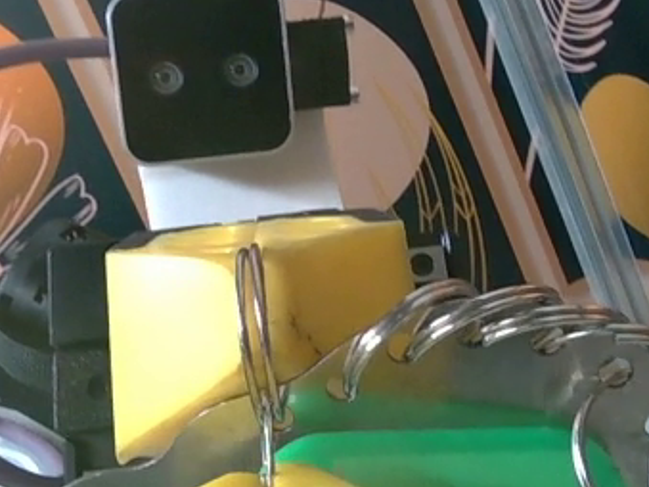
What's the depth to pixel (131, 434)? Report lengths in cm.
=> About 11.2 cm from the camera.
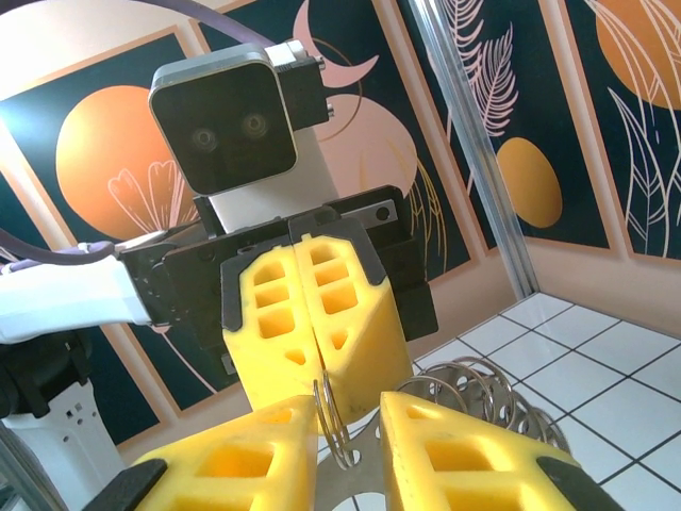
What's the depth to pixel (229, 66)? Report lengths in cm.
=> About 13.7 cm from the camera.
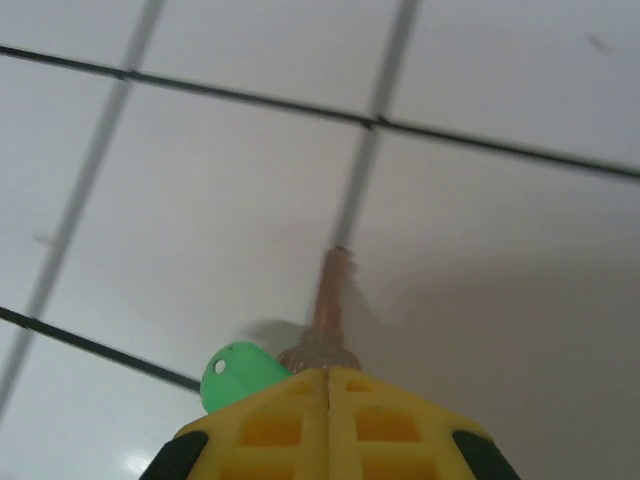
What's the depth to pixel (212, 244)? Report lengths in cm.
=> About 13.5 cm from the camera.
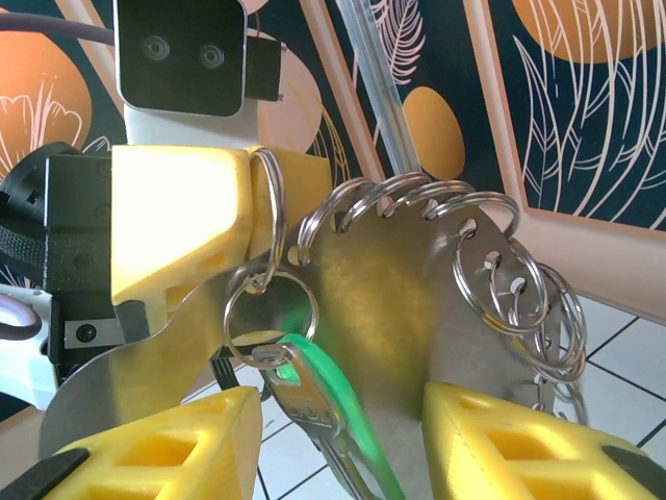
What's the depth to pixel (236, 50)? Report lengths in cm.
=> About 14.7 cm from the camera.
